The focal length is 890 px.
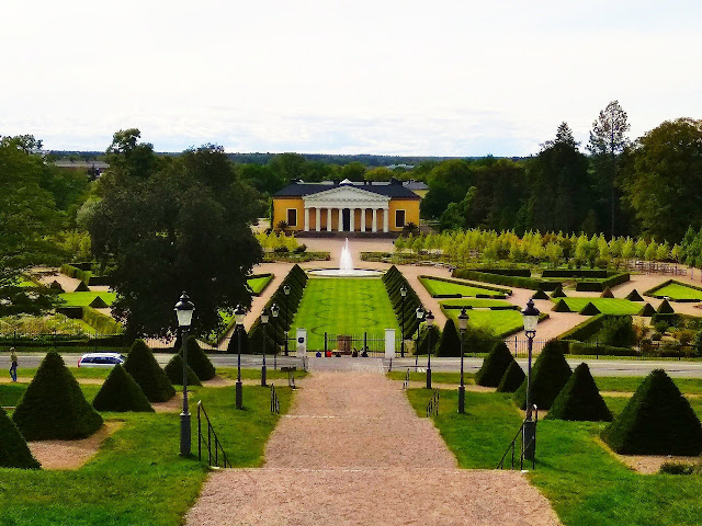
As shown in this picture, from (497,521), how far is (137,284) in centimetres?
2926

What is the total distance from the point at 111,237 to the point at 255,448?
74.8 ft

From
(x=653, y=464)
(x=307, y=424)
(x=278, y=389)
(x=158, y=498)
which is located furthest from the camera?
(x=278, y=389)

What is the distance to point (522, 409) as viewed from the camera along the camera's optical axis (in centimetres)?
2631

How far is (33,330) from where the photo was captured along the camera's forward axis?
154 feet

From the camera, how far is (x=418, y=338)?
43.0 metres

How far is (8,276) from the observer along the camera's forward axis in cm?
3058

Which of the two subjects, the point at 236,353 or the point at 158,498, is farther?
the point at 236,353

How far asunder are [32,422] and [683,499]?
13.4 meters

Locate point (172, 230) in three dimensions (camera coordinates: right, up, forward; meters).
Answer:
(-8.38, 1.52, 41.91)

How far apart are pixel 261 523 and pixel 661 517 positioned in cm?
605

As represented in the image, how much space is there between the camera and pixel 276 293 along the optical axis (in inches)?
2164

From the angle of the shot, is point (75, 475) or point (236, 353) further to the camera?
point (236, 353)

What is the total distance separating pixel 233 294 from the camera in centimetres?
4112

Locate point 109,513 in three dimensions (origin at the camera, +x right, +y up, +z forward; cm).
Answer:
(-357, -370, 1316)

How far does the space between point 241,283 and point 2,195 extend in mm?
13680

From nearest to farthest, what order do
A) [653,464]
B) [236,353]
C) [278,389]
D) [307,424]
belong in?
1. [653,464]
2. [307,424]
3. [278,389]
4. [236,353]

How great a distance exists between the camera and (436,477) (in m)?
16.0

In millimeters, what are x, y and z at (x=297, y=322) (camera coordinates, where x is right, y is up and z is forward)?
(-3108, -3492, 52094)

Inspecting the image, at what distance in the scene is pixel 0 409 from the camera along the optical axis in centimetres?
1573

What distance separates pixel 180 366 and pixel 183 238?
11.0m

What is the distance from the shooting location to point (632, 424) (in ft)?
63.8

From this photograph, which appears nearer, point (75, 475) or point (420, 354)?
point (75, 475)
